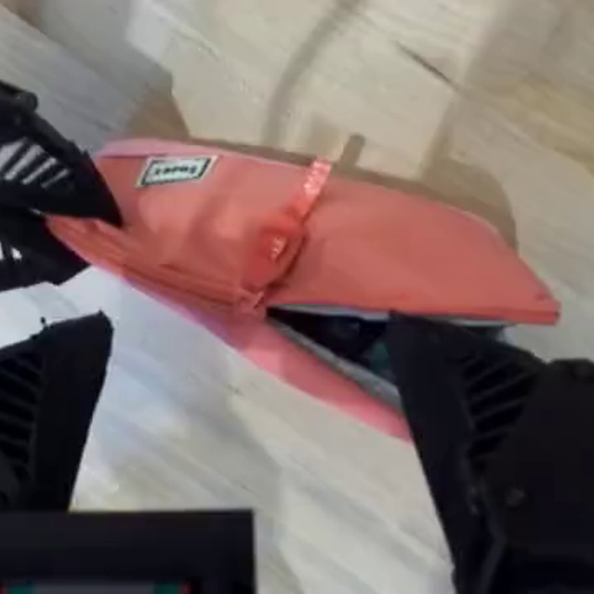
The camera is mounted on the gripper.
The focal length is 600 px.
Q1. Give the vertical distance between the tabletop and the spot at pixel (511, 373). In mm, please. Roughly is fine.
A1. 188 millimetres

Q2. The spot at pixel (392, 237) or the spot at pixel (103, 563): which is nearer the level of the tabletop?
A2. The spot at pixel (392, 237)

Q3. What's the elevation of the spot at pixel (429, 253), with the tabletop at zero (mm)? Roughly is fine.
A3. 66 millimetres

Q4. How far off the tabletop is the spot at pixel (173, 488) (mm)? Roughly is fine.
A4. 0 millimetres

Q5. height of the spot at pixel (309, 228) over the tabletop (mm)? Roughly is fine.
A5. 67 millimetres

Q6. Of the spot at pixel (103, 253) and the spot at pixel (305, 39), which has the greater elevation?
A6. The spot at pixel (103, 253)

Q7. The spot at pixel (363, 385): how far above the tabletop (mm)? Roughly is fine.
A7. 82 millimetres

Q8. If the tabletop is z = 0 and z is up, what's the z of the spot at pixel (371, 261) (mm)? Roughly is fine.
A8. 74 millimetres

